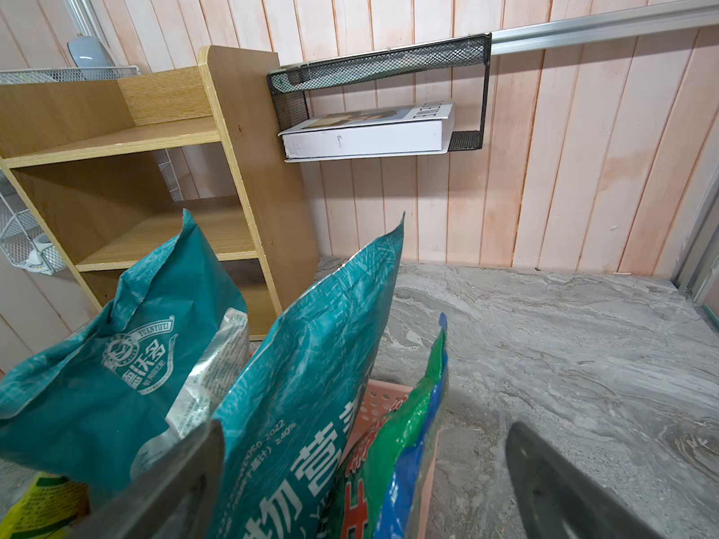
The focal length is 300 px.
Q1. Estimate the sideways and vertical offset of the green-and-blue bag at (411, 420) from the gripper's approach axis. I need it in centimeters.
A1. right by 2 cm, then down by 4 cm

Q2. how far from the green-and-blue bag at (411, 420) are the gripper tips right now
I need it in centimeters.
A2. 5 cm

